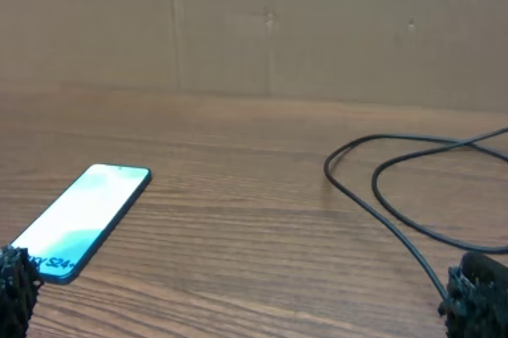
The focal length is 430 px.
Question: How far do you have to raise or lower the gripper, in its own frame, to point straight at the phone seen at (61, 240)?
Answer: 18.2 cm down

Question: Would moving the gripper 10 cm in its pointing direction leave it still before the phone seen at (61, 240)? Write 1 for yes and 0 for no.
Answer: 1

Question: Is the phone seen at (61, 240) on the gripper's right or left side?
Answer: left

